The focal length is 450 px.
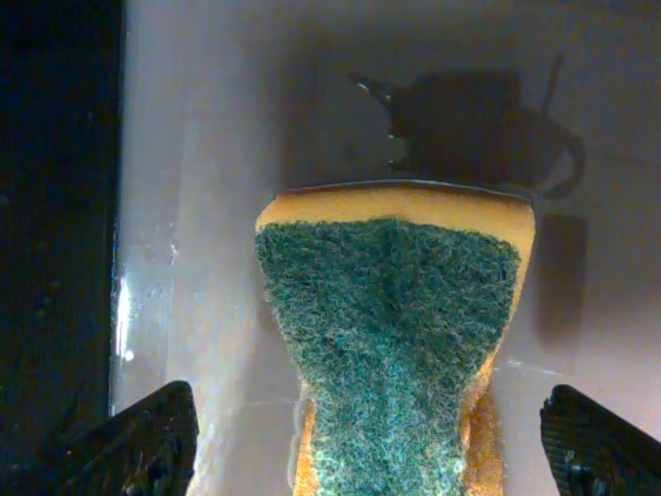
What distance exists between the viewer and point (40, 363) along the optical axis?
11.4 cm

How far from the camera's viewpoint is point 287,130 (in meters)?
0.105

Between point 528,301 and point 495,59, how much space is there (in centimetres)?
5.5

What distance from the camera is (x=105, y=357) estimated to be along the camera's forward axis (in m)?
0.132

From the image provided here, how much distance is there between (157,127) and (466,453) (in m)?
0.102

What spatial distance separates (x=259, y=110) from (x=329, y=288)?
0.154ft

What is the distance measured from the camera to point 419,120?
97mm

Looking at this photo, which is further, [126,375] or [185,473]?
[126,375]

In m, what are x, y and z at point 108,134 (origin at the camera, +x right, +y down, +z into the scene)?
(-0.053, -0.027, 0.112)

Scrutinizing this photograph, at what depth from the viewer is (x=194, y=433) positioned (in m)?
0.102

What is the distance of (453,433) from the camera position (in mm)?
86

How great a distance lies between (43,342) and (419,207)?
0.095 metres

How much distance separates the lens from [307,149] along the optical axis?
10.5 cm

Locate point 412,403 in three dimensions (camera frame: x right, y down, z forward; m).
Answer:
(0.016, 0.030, 0.086)

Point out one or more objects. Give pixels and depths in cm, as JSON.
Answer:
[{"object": "green-and-yellow sponge", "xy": [387, 345], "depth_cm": 8.4}]

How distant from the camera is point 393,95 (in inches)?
3.83

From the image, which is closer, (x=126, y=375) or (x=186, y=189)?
(x=186, y=189)

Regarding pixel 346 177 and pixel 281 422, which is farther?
pixel 281 422
